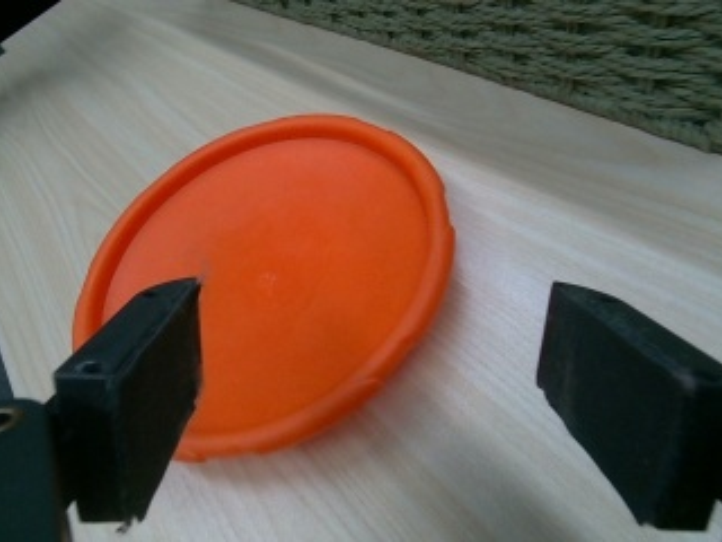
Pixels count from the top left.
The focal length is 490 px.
Of the surface at 465,278 and the surface at 332,163, nearest the camera position is the surface at 465,278.
The Euclidean distance from the surface at 226,77 to the surface at 332,163 measures 142 mm.
Looking through the camera, the surface at 696,315 is about 147 mm away.
Looking at the surface at 226,77 and the surface at 170,238, the one further back is the surface at 226,77.
The camera sees the surface at 522,177 at a depth of 193 mm.
